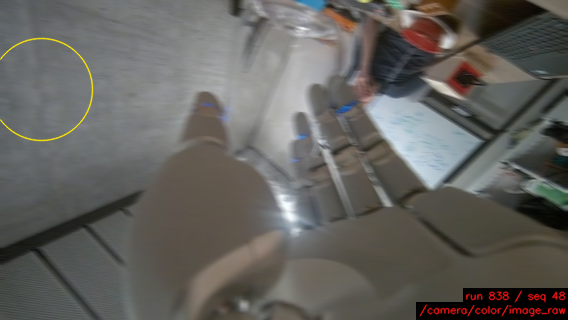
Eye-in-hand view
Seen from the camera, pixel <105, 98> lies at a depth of 0.949 m.
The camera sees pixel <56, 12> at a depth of 0.682 m.
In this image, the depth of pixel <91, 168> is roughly 1.080 m.
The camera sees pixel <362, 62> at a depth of 1.353 m.
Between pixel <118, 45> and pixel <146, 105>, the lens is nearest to pixel <118, 45>.
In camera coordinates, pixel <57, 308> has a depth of 0.878 m.
